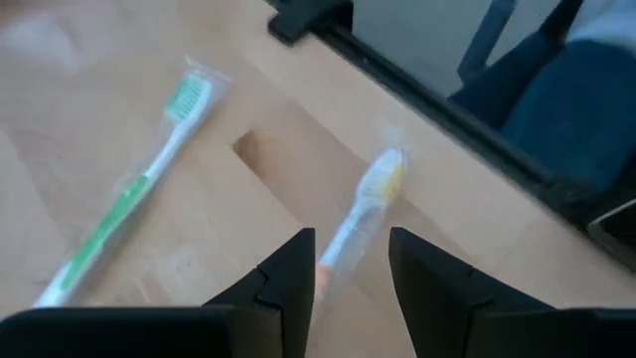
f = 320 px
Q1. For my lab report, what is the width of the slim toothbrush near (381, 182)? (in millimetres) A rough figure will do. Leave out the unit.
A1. 16

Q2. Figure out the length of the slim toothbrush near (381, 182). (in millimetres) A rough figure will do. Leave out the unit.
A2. 82

